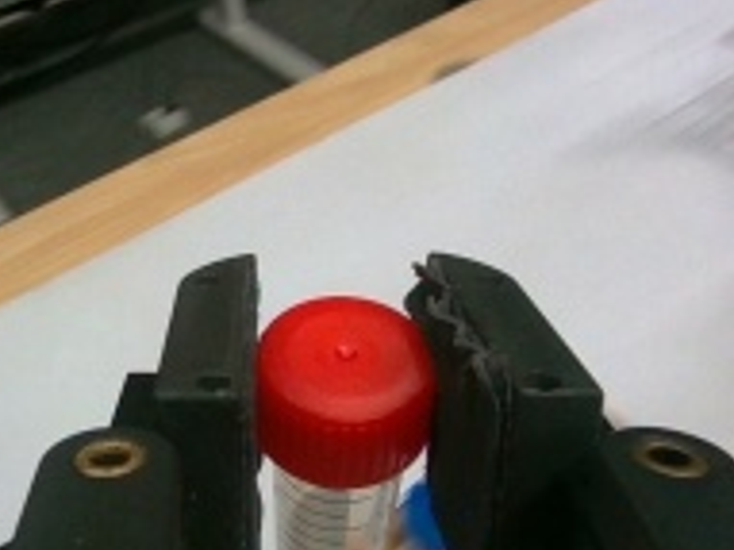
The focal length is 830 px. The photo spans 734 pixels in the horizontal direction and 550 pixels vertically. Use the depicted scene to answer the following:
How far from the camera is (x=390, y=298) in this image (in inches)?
17.02

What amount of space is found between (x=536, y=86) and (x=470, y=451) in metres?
0.531

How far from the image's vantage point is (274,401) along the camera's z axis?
86mm

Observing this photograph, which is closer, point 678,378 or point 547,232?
point 678,378

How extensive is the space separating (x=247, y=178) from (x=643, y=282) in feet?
0.762

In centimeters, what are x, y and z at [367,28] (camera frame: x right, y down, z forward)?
(-0.6, -57.5, 198.3)

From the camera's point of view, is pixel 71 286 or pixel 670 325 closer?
pixel 670 325

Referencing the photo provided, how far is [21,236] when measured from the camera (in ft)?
1.670

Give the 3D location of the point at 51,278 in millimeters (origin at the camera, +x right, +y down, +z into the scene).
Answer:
(-188, 2, 479)

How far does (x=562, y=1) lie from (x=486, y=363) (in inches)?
27.30

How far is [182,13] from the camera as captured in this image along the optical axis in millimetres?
2089

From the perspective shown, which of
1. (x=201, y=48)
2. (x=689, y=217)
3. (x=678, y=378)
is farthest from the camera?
(x=201, y=48)

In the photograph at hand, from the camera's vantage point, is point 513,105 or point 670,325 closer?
point 670,325

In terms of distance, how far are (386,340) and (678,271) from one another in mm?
385

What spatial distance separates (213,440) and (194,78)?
1868 millimetres

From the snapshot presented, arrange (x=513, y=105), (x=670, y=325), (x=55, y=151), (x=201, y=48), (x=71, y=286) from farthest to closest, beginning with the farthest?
(x=201, y=48) > (x=55, y=151) > (x=513, y=105) > (x=71, y=286) > (x=670, y=325)

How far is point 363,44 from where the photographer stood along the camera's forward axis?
75.49 inches

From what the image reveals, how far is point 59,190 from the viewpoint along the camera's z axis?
1.550 m

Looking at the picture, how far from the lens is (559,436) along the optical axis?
0.076 metres

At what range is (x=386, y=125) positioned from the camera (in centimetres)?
55.4

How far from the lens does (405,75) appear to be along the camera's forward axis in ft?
2.099

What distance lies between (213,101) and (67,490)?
69.88 inches

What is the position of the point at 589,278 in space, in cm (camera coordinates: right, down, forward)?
(11.1, 0.2, 44.1)
